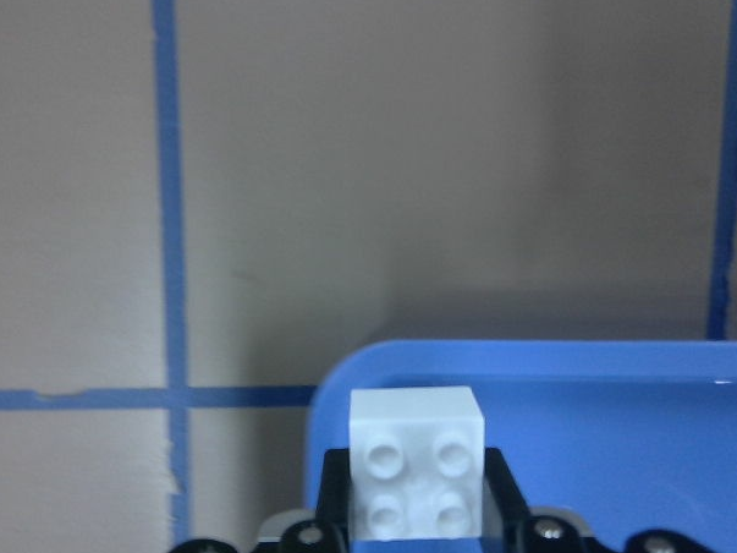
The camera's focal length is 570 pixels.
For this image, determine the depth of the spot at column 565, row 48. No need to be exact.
about 24 cm
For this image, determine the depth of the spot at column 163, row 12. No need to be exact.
about 24 cm
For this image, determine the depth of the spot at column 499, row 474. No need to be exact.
about 14 cm
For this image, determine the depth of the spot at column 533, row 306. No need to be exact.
about 25 cm
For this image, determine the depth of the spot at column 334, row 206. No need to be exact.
about 25 cm
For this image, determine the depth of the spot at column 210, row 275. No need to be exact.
about 25 cm
